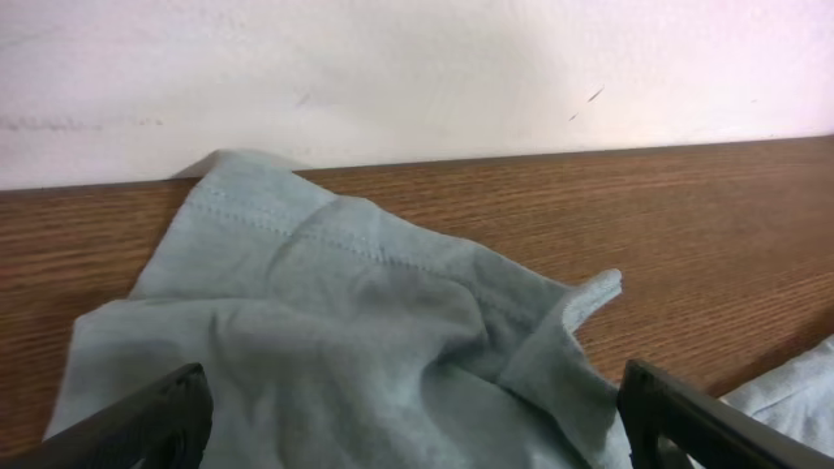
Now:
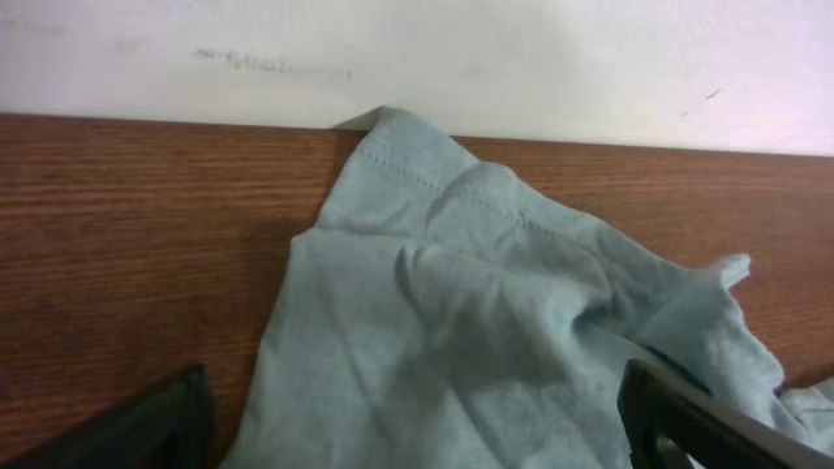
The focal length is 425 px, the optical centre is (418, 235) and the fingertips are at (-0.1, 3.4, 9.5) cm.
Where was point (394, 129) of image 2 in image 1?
[225, 175]
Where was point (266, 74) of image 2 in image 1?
[54, 134]
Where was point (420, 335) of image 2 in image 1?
[241, 407]
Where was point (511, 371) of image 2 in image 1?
[338, 442]
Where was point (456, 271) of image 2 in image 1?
[271, 333]
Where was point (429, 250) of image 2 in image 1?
[248, 311]
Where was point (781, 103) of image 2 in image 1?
[672, 97]
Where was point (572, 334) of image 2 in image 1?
[419, 386]
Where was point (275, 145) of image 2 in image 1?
[93, 206]
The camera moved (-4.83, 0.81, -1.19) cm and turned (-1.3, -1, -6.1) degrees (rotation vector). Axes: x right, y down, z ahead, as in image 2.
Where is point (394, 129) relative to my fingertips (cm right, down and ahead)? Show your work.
Match in image 1: (225, 175)
Lens distortion: small
Without the rotation = (225, 175) rotated by (1.3, 1, 6.1) degrees = (241, 146)
Shift in x = 241 - 394 = -153 px
Pixels from centre = 241 - 418 = -177 px
Depth = (focal length · move right - pixels from centre · move ahead) / shift = (425 · (-4.83) - (-177) · (-1.19)) / (-153) = (-2052.75 - 210.63) / (-153) = -2263.38 / (-153) = 14.8 cm
Right of the camera = (x - centre x) · depth / focal length = (394 - 418) · 14.8 / 425 = -0.8 cm
Down from the camera = (y - centre y) · depth / focal length = (129 - 235) · 14.8 / 425 = -3.7 cm
Offset = (right, down, depth) - fingertips = (-0.8, -3.7, 14.8) - (-0.1, 3.4, 9.5) = (-0.7, -7.1, 5.3) cm
Between the fingers? no
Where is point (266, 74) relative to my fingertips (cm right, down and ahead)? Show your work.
Match in image 1: (54, 134)
Lens distortion: small
Without the rotation = (54, 134) rotated by (1.3, 1, 6.1) degrees = (77, 88)
Shift in x = 77 - 266 = -189 px
Pixels from centre = 77 - 418 = -341 px
Depth = (focal length · move right - pixels from centre · move ahead) / shift = (425 · (-4.83) - (-341) · (-1.19)) / (-189) = (-2052.75 - 405.79) / (-189) = -2458.54 / (-189) = 13.0 cm
Right of the camera = (x - centre x) · depth / focal length = (266 - 418) · 13.0 / 425 = -4.6 cm
Down from the camera = (y - centre y) · depth / focal length = (74 - 235) · 13.0 / 425 = -4.9 cm
Offset = (right, down, depth) - fingertips = (-4.6, -4.9, 13.0) - (-0.1, 3.4, 9.5) = (-4.5, -8.3, 3.5) cm
Between the fingers? no
